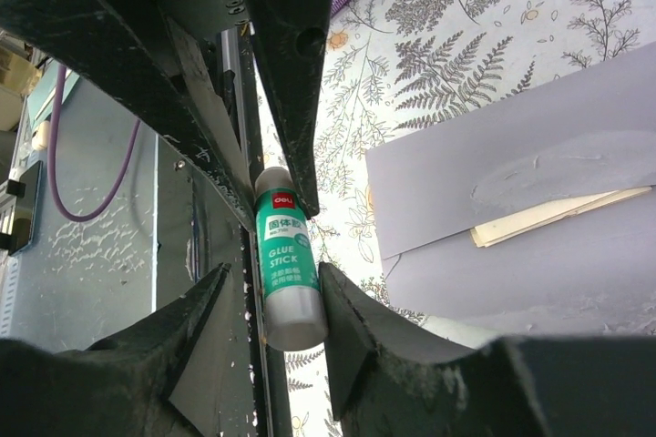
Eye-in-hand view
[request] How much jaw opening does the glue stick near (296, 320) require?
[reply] 1.8 cm
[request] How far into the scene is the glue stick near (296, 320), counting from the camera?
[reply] 11.7 cm
